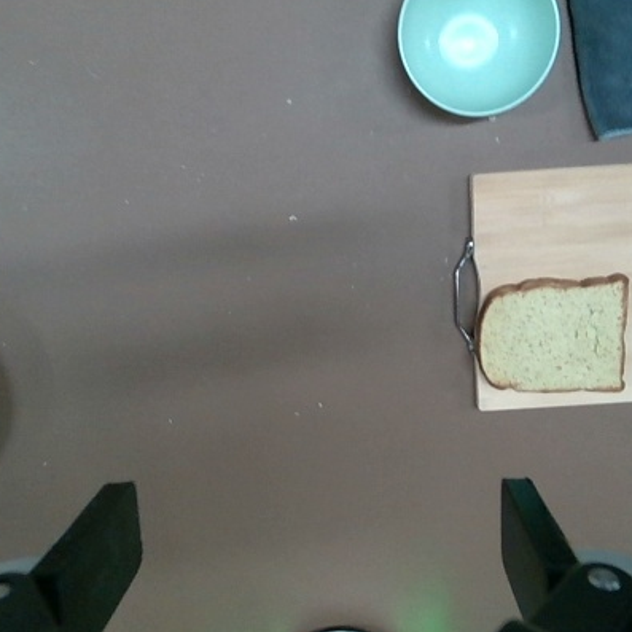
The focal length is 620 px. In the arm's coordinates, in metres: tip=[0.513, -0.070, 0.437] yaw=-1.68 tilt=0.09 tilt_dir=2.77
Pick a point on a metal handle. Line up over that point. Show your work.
Metal handle: pixel (470, 245)
Where the gripper would land: (356, 234)
Gap right in the picture ≈ 0.109 m
Gap up in the picture ≈ -0.012 m
Picture right, in the arm's axes = (cos(yaw), sin(yaw)) = (cos(-1.68), sin(-1.68)) = (-0.109, -0.994)
Picture up, in the arm's axes = (-sin(yaw), cos(yaw)) = (0.994, -0.109)
Move = gap right × picture right + gap up × picture up = 0.109 × (-0.109, -0.994) + (-0.012) × (0.994, -0.109) = (-0.024, -0.107) m
New position = tip + move = (0.513, -0.070) + (-0.024, -0.107) = (0.489, -0.177) m
Distance to move = √((-0.024)² + (-0.107)²) = 0.110 m
Lined up to begin with (within 0.02 m)? 0.110 ≥ 0.02, so no
